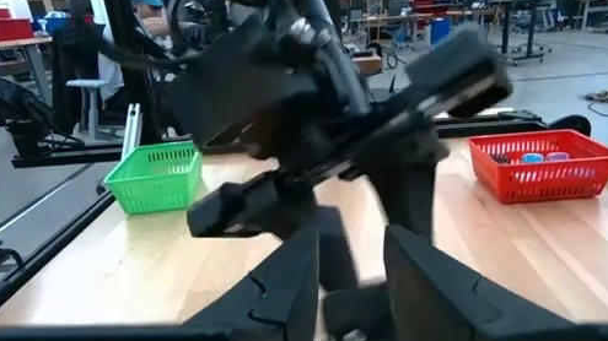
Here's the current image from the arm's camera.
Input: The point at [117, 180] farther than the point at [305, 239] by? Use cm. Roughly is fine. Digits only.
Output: 44
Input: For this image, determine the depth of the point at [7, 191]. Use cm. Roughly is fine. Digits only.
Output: 298
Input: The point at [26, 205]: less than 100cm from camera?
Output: No
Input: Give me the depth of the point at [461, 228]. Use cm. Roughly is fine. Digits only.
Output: 44
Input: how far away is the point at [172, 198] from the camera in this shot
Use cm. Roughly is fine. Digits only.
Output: 55
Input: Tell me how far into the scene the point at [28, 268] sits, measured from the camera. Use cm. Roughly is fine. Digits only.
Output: 45
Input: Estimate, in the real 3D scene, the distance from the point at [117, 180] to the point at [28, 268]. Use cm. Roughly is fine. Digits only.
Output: 14
